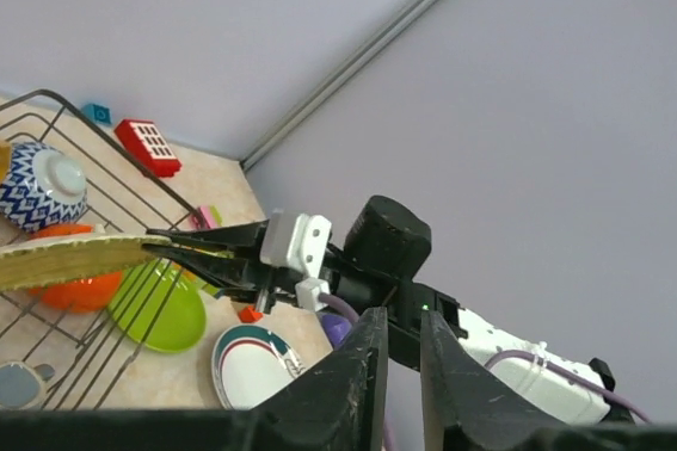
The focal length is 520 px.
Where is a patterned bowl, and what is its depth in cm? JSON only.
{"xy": [42, 189], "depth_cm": 57.6}
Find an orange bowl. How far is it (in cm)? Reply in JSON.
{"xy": [84, 296], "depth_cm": 57.1}
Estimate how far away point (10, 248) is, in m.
0.386
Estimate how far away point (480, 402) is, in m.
0.080
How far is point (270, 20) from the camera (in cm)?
86.3
